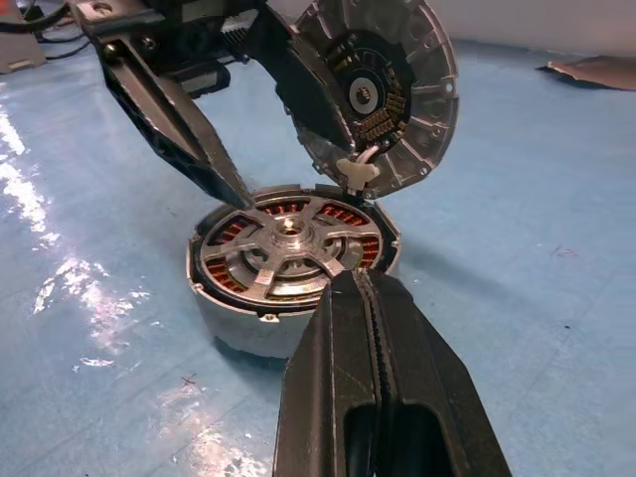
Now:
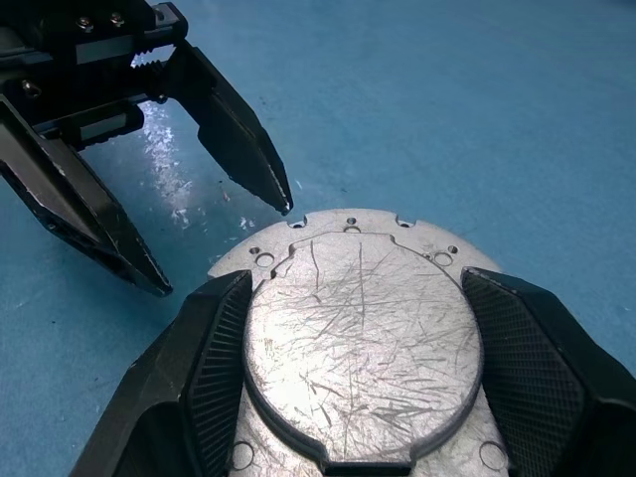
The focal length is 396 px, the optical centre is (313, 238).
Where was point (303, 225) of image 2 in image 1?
moved
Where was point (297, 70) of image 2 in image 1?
hidden
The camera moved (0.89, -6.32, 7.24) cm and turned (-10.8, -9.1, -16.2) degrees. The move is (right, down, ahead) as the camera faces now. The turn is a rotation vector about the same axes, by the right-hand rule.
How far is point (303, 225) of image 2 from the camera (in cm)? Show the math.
Match in image 1: it moved, so can't triangulate
Depth ≈ 12.2 cm
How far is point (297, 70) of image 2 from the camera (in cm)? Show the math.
Match in image 1: hidden, so can't triangulate
Depth ≈ 29.7 cm
